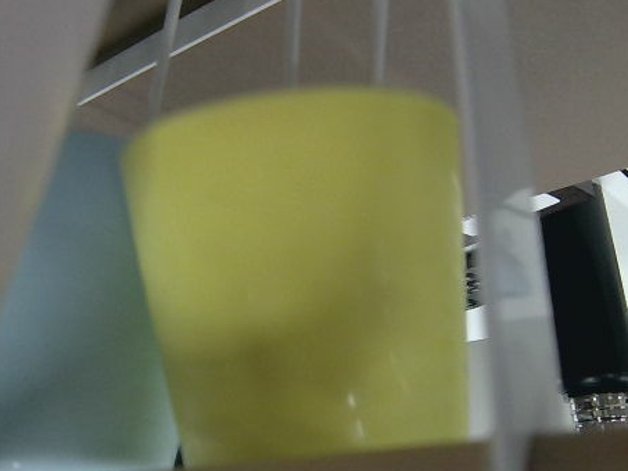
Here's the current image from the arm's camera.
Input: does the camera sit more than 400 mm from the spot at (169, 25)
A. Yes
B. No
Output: B. No
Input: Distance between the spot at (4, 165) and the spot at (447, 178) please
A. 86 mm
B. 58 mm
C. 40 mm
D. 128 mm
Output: A. 86 mm
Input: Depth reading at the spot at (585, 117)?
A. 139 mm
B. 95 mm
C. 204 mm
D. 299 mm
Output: D. 299 mm
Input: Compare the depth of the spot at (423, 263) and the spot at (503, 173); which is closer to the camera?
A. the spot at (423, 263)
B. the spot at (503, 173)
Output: B. the spot at (503, 173)
